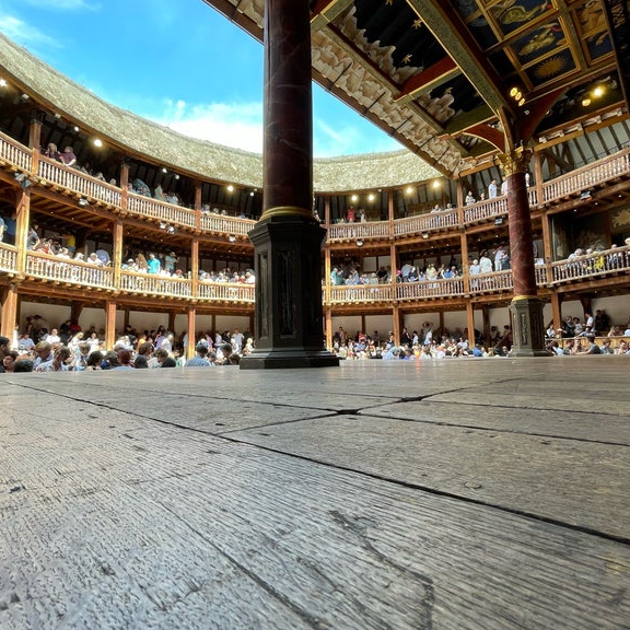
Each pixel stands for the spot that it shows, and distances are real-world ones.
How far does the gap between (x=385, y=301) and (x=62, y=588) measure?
16425 millimetres

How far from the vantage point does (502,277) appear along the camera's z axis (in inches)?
561

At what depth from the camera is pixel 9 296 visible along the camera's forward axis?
10.0 m

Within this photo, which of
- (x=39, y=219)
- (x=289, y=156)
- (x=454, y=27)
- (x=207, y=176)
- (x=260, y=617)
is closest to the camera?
(x=260, y=617)

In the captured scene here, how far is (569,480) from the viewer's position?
1.42ft

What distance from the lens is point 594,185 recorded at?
12219 mm

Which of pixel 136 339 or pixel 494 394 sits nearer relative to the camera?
pixel 494 394

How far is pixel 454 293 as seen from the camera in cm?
1544

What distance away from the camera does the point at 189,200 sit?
677 inches

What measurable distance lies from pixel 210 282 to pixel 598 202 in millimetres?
13122

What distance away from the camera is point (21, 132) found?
40.8 feet

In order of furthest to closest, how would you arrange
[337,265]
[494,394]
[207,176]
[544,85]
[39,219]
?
1. [337,265]
2. [207,176]
3. [39,219]
4. [544,85]
5. [494,394]

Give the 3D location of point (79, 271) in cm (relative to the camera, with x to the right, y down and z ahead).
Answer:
(-665, -122, 1182)

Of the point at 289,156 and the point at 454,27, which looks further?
the point at 454,27

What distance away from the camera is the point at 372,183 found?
718 inches

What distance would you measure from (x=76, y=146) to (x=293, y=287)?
14.1 metres

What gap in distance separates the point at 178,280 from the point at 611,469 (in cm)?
1492

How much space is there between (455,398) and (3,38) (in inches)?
709

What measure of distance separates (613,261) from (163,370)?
1252 centimetres

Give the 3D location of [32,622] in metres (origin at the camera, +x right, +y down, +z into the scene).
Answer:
(-0.16, 0.17, 0.23)

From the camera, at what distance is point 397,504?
387mm

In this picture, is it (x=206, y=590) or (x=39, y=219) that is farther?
(x=39, y=219)

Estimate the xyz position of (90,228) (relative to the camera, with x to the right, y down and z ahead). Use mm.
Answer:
(-7579, -2929, 14140)
